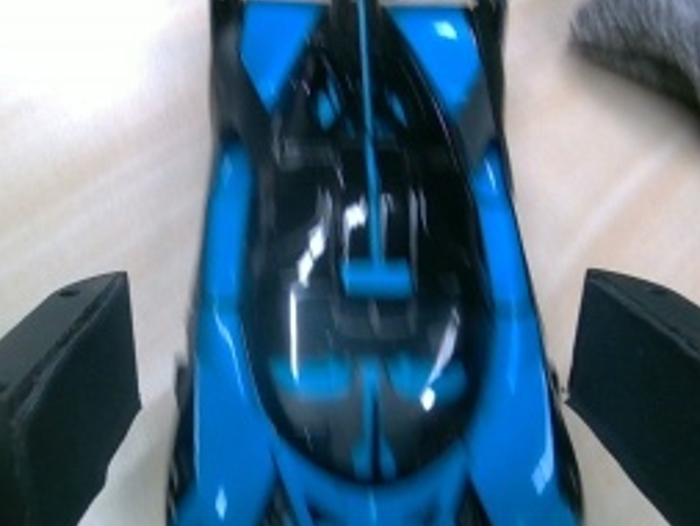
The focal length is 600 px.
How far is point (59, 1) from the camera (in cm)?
17.7
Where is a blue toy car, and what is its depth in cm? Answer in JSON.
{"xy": [374, 469], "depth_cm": 9.6}
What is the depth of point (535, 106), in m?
0.166
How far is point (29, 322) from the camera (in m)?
0.075
